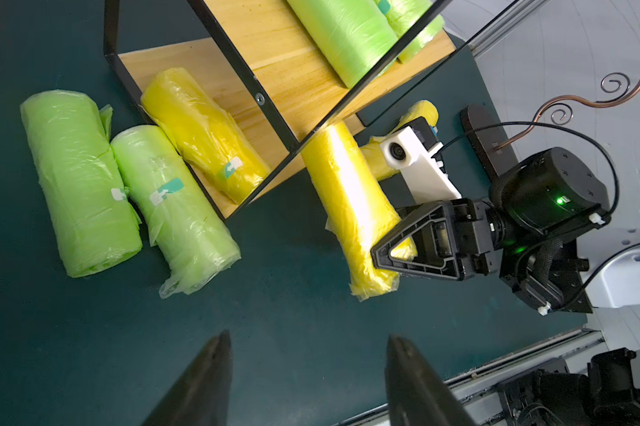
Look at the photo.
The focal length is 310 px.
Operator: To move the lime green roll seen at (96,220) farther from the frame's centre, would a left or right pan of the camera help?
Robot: right
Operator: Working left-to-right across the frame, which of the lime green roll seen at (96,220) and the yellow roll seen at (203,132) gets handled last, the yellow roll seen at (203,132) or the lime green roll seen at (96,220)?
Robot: the yellow roll
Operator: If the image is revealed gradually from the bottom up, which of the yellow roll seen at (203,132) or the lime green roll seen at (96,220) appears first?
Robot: the lime green roll
